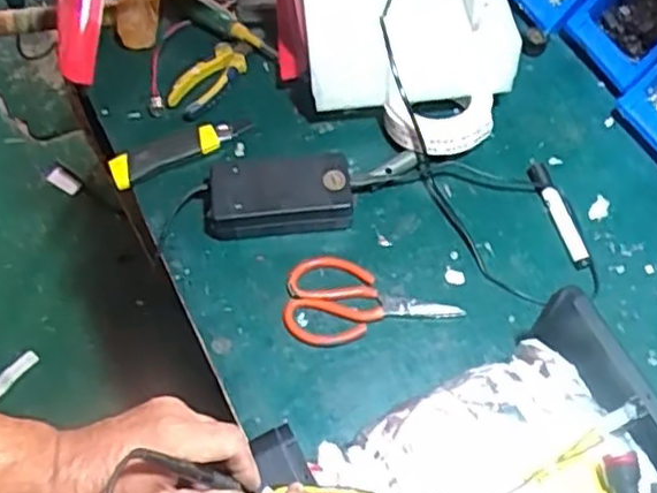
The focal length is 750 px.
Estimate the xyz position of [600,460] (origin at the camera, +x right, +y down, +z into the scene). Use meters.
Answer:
(0.215, 0.169, 0.582)

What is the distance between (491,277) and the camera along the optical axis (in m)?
0.81

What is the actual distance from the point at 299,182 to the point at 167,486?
39.8 centimetres

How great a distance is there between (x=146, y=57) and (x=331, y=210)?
0.996ft

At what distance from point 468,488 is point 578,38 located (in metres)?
0.58

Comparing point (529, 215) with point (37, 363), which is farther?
point (37, 363)

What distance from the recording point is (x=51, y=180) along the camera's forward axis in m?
1.64

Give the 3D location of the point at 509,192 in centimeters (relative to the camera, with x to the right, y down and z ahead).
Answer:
(20.3, -6.0, 83.9)

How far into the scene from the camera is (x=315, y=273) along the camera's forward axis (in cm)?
79.1

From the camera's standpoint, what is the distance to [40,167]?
1653 mm

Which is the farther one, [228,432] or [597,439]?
[597,439]

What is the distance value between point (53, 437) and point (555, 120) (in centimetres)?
66.1

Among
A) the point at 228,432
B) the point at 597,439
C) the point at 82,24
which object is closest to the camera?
the point at 228,432

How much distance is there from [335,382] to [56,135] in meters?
1.14

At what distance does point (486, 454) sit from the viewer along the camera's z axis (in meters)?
0.59

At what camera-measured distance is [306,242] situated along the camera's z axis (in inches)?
31.96

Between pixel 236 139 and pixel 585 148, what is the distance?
40.5 cm

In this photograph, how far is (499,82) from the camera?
0.86 metres

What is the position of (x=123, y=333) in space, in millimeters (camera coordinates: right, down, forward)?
(-417, 178, 1526)

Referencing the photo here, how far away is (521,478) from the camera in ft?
1.87

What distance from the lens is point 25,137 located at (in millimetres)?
1642

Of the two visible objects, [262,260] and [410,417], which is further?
[262,260]

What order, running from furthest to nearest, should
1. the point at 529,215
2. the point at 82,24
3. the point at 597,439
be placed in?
the point at 82,24
the point at 529,215
the point at 597,439
